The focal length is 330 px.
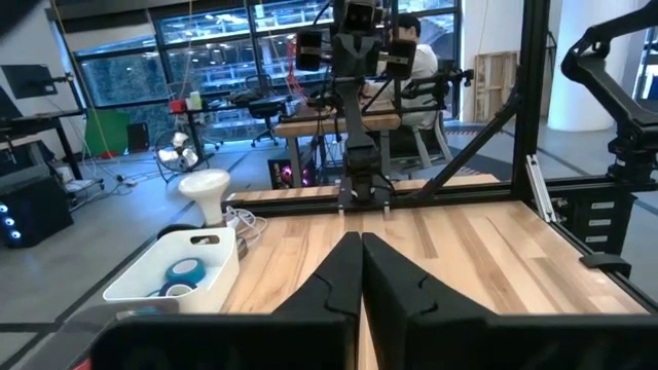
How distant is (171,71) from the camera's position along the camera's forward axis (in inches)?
177.86

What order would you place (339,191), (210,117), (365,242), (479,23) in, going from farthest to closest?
1. (210,117)
2. (479,23)
3. (339,191)
4. (365,242)

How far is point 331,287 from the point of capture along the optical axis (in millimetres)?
68

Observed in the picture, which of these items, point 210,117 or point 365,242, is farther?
point 210,117

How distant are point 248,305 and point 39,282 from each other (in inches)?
102.19

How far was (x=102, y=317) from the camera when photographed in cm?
43.4

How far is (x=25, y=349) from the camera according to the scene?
1661 millimetres

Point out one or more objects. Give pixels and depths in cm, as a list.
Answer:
- table (452,252): 59.8 cm

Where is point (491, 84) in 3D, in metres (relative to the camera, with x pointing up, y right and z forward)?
(1.254, 1.946, 4.006)

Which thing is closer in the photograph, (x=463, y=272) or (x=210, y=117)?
(x=463, y=272)

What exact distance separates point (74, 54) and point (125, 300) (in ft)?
18.497

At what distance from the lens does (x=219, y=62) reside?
4406mm

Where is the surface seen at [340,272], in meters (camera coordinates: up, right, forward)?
(-0.019, 0.002, 0.075)

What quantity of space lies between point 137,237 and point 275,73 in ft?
8.773

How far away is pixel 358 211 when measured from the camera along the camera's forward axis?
0.800 metres

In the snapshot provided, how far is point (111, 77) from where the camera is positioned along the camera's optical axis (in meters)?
4.630

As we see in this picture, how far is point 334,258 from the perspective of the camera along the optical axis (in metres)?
0.084

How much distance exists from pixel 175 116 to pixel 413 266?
4.618 metres
